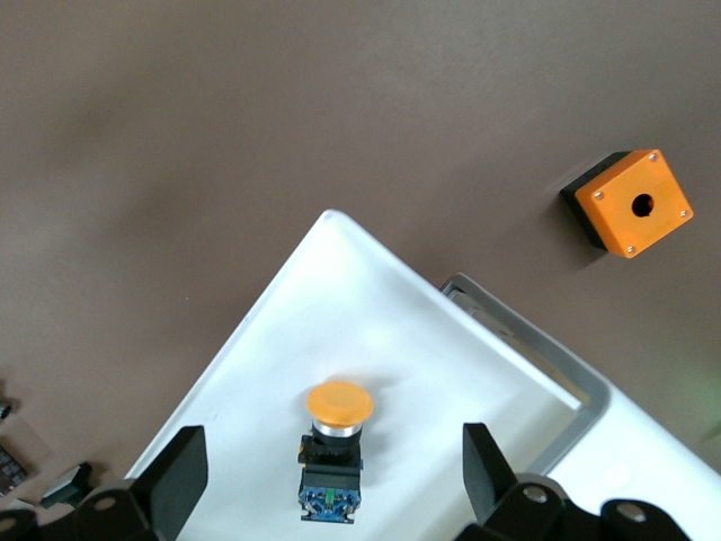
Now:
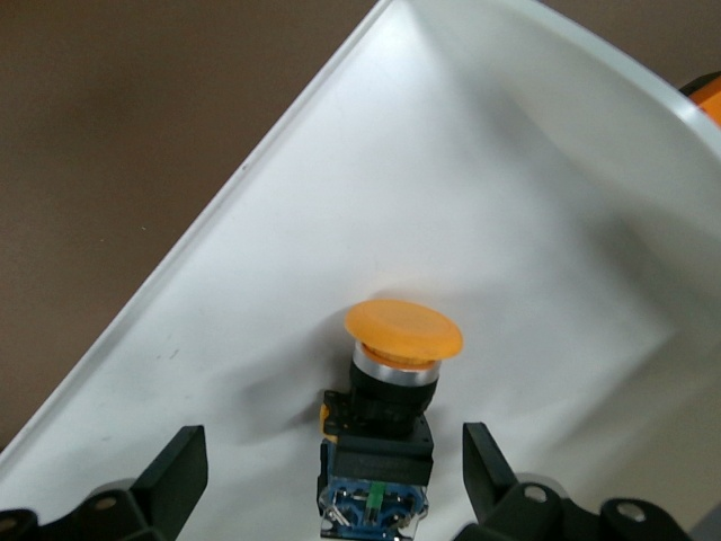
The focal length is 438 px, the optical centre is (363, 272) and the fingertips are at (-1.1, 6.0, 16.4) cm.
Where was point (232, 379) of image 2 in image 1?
[247, 430]
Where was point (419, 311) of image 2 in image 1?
[352, 389]
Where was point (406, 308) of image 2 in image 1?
[344, 387]
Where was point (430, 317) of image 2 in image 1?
[355, 395]
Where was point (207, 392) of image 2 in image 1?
[234, 438]
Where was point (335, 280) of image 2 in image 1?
[304, 371]
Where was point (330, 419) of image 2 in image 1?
[302, 453]
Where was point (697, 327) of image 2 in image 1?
[532, 387]
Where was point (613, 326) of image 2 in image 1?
[480, 388]
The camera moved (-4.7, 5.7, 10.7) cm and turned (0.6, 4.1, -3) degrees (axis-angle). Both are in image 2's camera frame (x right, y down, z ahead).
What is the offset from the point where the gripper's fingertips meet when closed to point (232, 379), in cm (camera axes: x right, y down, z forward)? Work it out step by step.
Same point in image 1: (247, 430)
Lens distortion: small
Without the rotation = (247, 430) rotated by (-0.6, -4.1, 3) degrees = (204, 432)
Parallax in y = 432 - 379 = 53 px
Pixels from centre = 432 - 272 = 160 px
Depth = (focal length * move down - pixels from centre * move ahead) / parallax = (438 * 5.7 - 160 * 10.7) / 53 = (2496.6 - 1712) / 53 = 784.6 / 53 = 14.8 cm
Right of the camera = (x - centre x) * depth / focal length = (232 - 363) * 14.8 / 438 = -4.4 cm
Down from the camera = (y - centre y) * depth / focal length = (379 - 272) * 14.8 / 438 = 3.6 cm
Offset = (right, down, depth) - fingertips = (-4.4, 3.6, 14.8) - (-1.1, 6.0, 16.4) = (-3.3, -2.4, -1.6) cm
Would the fingertips close on that exact spot? no
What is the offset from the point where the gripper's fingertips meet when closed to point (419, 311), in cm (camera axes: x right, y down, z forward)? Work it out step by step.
Same point in image 1: (352, 389)
Lens distortion: small
Without the rotation = (352, 389) rotated by (-0.6, -4.1, 3) degrees = (314, 393)
Parallax in x = 314 - 419 = -105 px
Pixels from centre = 314 - 363 = -49 px
Depth = (focal length * move right - pixels from centre * move ahead) / parallax = (438 * (-4.7) - (-49) * 10.7) / (-105) = (-2058.6 - (-524.3)) / (-105) = -1534.3 / (-105) = 14.6 cm
Right of the camera = (x - centre x) * depth / focal length = (419 - 363) * 14.6 / 438 = 1.9 cm
Down from the camera = (y - centre y) * depth / focal length = (311 - 272) * 14.6 / 438 = 1.3 cm
Offset = (right, down, depth) - fingertips = (1.9, 1.3, 14.6) - (-1.1, 6.0, 16.4) = (3.0, -4.7, -1.8) cm
Would the fingertips close on that exact spot? no
